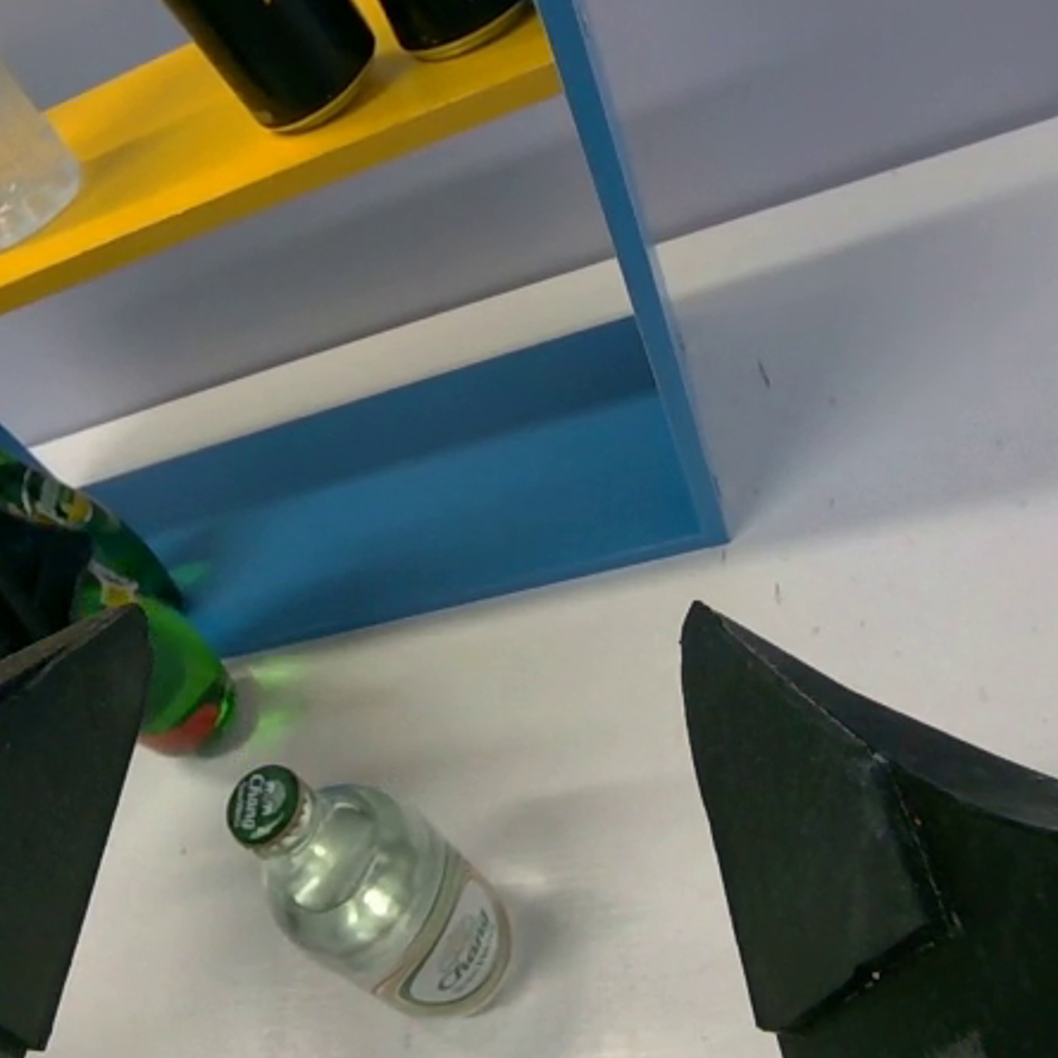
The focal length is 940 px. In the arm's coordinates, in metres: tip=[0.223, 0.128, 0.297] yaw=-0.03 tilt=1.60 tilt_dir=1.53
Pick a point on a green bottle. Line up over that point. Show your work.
Green bottle: pixel (20, 487)
Where the gripper would land: (740, 1046)
Offset right in the picture ≈ -0.318 m
Offset up in the picture ≈ 0.272 m
Picture right, in the arm's axes = (cos(yaw), sin(yaw)) = (cos(-0.03), sin(-0.03)) = (1.000, -0.030)
Picture up, in the arm's axes = (-sin(yaw), cos(yaw)) = (0.030, 1.000)
Move = offset right × picture right + offset up × picture up = -0.318 × (1.000, -0.030) + 0.272 × (0.030, 1.000) = (-0.310, 0.282) m
Goal = tip + move = (0.223, 0.128) + (-0.310, 0.282) = (-0.087, 0.410) m
Length of the move = √((-0.310)² + 0.282²) = 0.419 m
Already lined up (within 0.02 m)? 0.419 ≥ 0.02, so no
